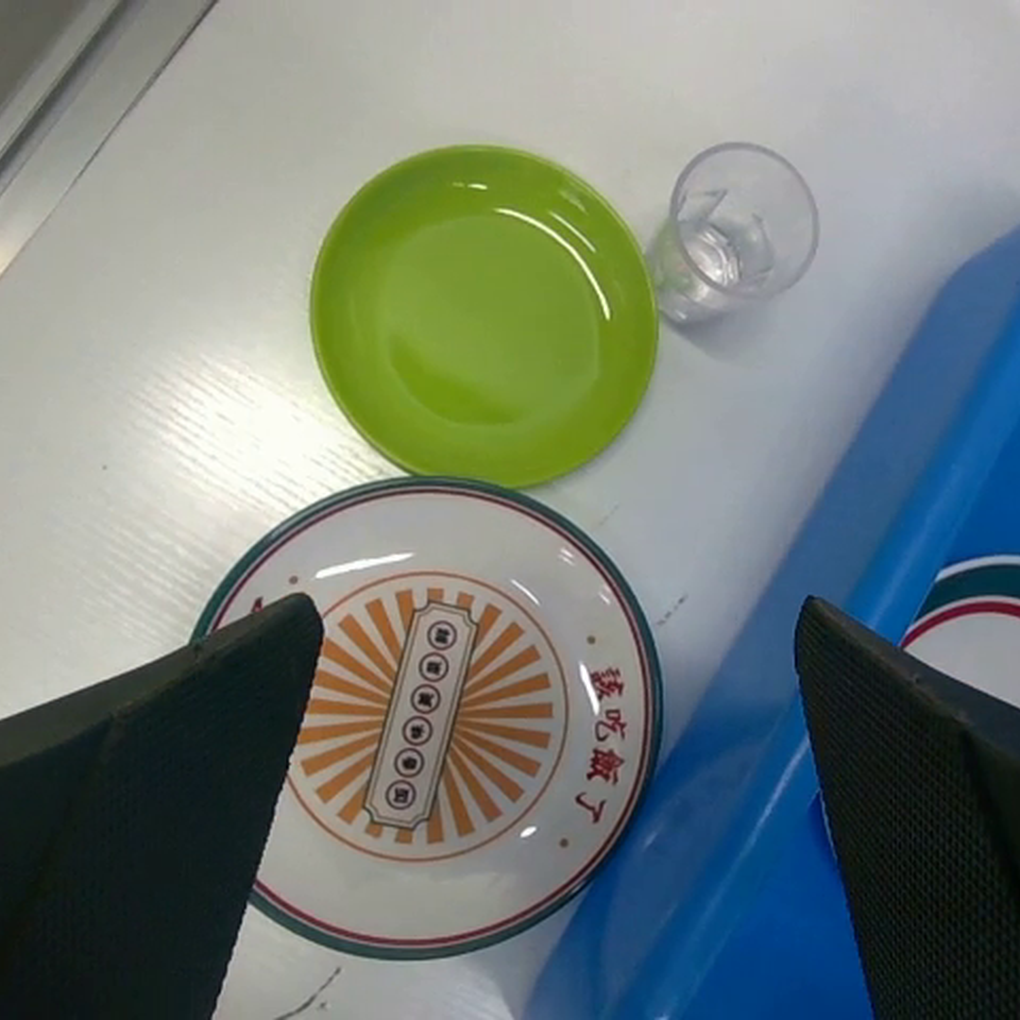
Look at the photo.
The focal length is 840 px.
Given a 6 cm finger opening, is the lime-green plate at pixel (485, 313) too wide?
yes
Camera directions only: what left/right, up/down and forward/back move takes the lime-green plate at pixel (485, 313) to the orange-patterned plate at pixel (470, 770)? I need it in centimetres. Count right and down and forward as positive.
[-1, 20, -1]
